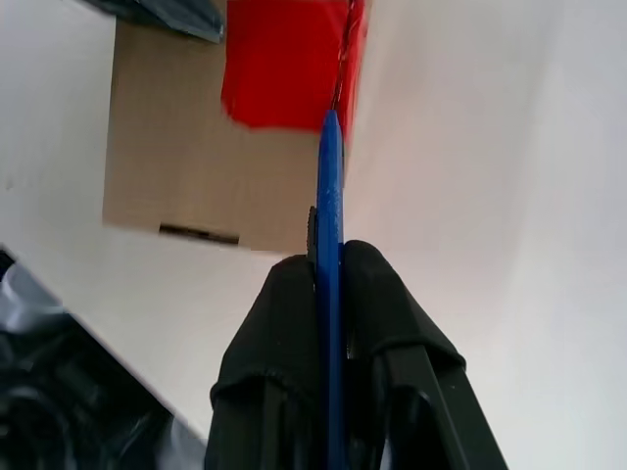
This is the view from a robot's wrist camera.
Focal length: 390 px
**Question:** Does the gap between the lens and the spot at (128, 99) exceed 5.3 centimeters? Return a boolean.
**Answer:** true

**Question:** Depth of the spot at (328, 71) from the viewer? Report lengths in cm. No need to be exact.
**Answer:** 12 centimeters

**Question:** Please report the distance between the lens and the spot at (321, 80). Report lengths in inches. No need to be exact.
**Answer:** 5 inches

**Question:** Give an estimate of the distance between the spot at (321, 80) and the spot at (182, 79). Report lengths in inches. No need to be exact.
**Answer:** 2 inches

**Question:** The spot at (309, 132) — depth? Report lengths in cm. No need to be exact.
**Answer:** 12 centimeters

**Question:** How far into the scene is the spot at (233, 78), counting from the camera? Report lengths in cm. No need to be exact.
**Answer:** 12 centimeters

